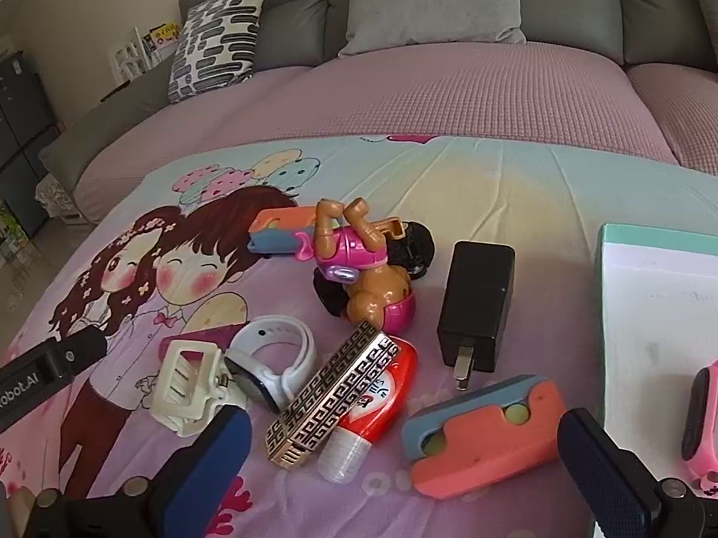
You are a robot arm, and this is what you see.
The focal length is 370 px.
Operator: If you subtract the horizontal image position of the black charger from that of the patterned gold bar, measured from the left edge, is the result positive?
Robot: No.
Operator: Which word wrongly describes where the black charger is relative to the patterned gold bar, left or right?
Robot: Left.
Operator: Tapping the teal-rimmed tray seen at (605, 310) on its right edge sends it which way, away from the centre or toward the centre of the image?
Robot: Toward the centre.
